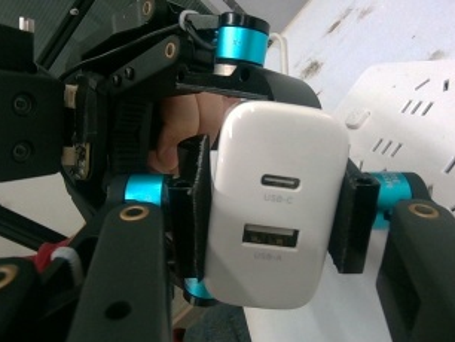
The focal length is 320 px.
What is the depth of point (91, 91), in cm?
13.7
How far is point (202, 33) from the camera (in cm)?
11.1
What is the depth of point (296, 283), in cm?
9.1
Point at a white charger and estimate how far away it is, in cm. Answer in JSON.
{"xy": [277, 202], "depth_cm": 8.6}
